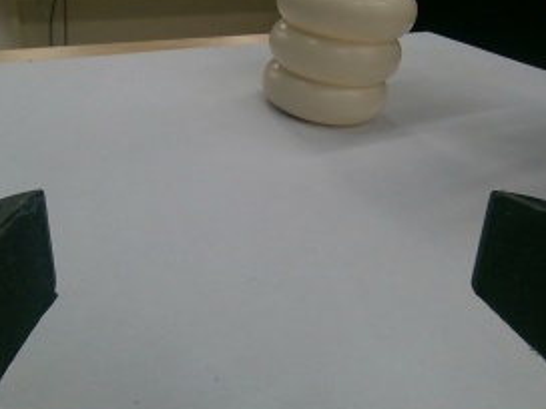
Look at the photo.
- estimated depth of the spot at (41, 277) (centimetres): 8.2
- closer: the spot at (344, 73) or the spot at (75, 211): spot at (75, 211)
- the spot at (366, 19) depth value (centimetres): 30.4
